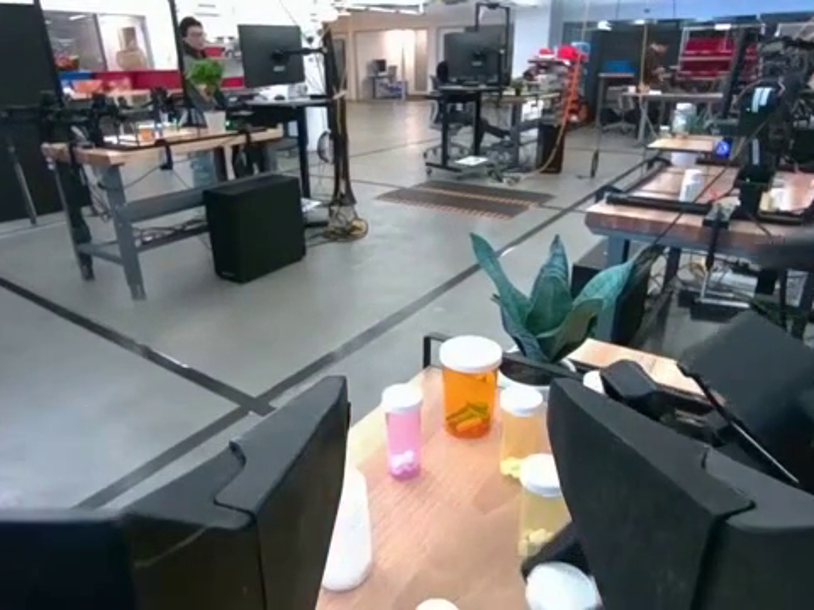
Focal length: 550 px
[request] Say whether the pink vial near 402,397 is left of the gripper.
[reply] yep
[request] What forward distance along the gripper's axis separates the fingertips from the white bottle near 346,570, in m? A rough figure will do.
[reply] 0.14 m
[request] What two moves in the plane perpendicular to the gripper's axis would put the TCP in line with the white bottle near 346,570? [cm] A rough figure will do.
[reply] left by 4 cm, down by 18 cm
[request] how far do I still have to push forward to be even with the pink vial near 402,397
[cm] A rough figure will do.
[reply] 22 cm
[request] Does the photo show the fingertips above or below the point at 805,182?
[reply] below
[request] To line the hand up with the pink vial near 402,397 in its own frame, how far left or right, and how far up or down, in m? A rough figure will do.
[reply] left by 0.01 m, down by 0.12 m
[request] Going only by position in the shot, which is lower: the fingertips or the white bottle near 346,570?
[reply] the white bottle near 346,570
